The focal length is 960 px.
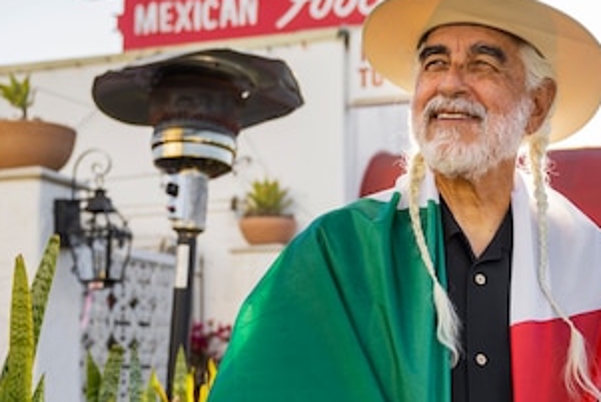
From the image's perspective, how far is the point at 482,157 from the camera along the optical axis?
7.07 ft

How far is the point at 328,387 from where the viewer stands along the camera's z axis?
5.88ft

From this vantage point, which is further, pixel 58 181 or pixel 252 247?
pixel 252 247

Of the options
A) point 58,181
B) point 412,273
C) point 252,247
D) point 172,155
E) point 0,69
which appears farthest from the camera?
point 0,69

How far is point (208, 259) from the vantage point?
12333 millimetres

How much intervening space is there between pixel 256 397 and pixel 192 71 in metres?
2.81

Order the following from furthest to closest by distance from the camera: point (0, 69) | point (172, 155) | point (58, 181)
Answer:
point (0, 69), point (58, 181), point (172, 155)

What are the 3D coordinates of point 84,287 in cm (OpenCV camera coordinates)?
(-168, 67, 745)

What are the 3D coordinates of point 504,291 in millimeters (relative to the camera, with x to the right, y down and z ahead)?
(448, 198, 2086)

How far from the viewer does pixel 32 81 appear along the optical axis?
44.9ft

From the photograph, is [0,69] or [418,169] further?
[0,69]

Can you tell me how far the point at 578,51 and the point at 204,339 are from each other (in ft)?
29.4

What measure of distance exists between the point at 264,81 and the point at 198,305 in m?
7.56

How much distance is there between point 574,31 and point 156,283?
24.5ft

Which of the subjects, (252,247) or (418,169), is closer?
(418,169)

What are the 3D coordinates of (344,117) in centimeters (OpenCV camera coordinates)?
(56, -107, 1236)

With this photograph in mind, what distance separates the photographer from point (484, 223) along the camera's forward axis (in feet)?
7.29

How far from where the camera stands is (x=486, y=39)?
7.57 feet

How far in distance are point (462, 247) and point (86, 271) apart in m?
5.38

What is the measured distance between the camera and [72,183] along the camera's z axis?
23.8ft

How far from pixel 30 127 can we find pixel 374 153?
256 inches

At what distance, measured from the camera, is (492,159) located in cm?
217

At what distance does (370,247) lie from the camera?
2011mm
